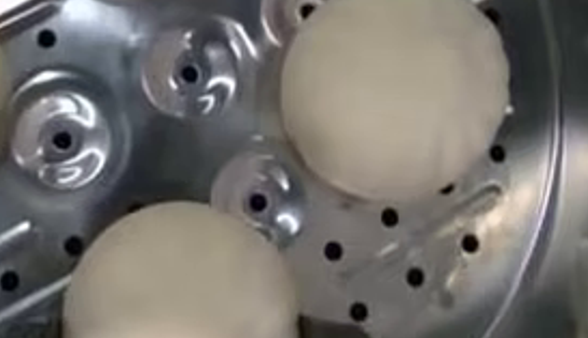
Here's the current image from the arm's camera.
The camera sees the baozi at (x=179, y=300) at a depth of 227 millimetres.
The camera sees pixel (x=498, y=164) at a depth of 278 millimetres.
The camera sees pixel (x=418, y=252) at a depth of 268 millimetres.
The camera sees pixel (x=537, y=80) at a depth of 279 millimetres.
The camera sees pixel (x=485, y=61) at a depth of 240 millimetres.
The camera sees pixel (x=535, y=31) at a depth of 279 millimetres.
